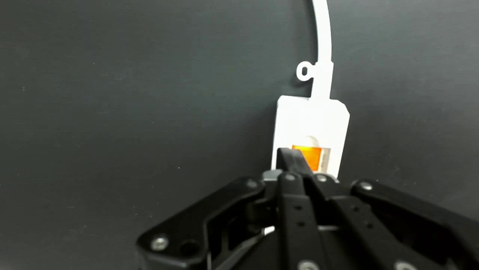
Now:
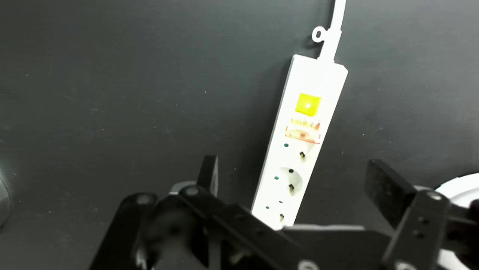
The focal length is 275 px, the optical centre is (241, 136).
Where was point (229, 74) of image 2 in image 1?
[212, 134]
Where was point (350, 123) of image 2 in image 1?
[369, 165]
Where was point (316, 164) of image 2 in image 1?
hidden
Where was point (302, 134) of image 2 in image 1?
hidden
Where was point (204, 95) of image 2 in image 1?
[190, 161]
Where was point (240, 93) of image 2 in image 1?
[230, 152]
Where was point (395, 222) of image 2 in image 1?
on the gripper
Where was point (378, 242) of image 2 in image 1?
on the gripper
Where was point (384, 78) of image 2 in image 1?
[400, 106]
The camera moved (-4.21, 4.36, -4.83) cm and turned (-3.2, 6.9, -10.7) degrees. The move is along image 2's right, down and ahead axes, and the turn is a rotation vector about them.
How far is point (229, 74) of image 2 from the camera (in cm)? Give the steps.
Same point in image 1: (212, 134)
Lens distortion: small
Corrected for the turn = (212, 134) rotated by (3.2, -6.9, 10.7) degrees = (180, 110)
Disparity in x = 180 - 229 = -49 px
Pixels from centre = 180 - 241 = -61 px
Depth = (focal length * move right - pixels from centre * move ahead) / disparity = (275 * (-4.21) - (-61) * (-4.83)) / (-49) = (-1157.75 - 294.63) / (-49) = -1452.38 / (-49) = 29.6 cm
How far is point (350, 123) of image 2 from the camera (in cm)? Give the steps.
Same point in image 1: (369, 165)
Lens distortion: small
Corrected for the turn = (369, 165) rotated by (3.2, -6.9, 10.7) degrees = (324, 168)
Disparity in y = 168 - 123 = 45 px
Pixels from centre = 168 - 136 = 32 px
Depth = (focal length * move down - pixels from centre * move ahead) / disparity = (275 * 4.36 - 32 * (-4.83)) / 45 = (1199 - (-154.56)) / 45 = 1353.56 / 45 = 30.1 cm
